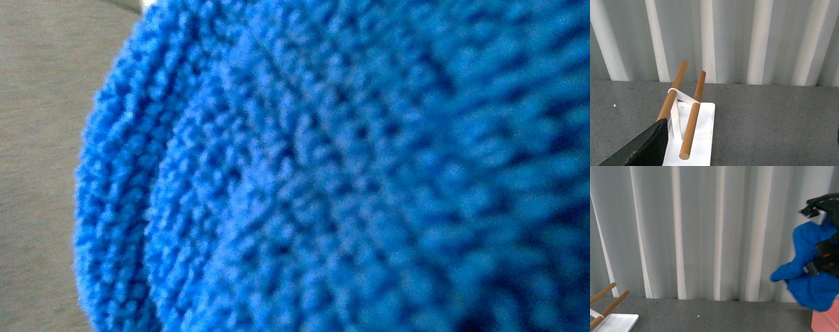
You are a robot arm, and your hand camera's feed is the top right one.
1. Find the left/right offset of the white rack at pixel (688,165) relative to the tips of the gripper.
95 mm to the left.
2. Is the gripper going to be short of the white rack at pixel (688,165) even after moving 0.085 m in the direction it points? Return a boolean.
True
